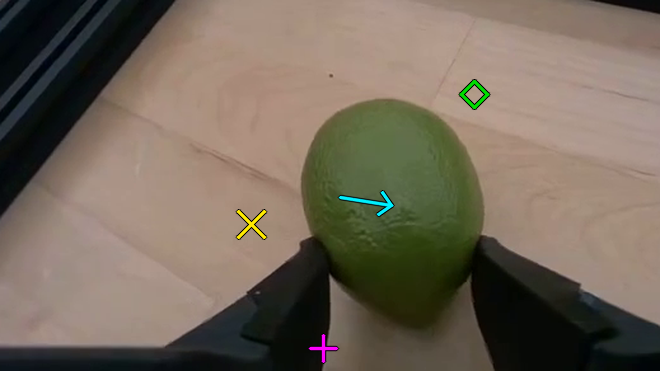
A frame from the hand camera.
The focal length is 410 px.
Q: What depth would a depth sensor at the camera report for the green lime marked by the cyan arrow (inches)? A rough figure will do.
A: 4 inches
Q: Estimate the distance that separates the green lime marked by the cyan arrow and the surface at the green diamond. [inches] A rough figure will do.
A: 3 inches
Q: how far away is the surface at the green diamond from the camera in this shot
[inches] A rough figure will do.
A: 6 inches
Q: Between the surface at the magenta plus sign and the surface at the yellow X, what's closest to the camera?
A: the surface at the magenta plus sign
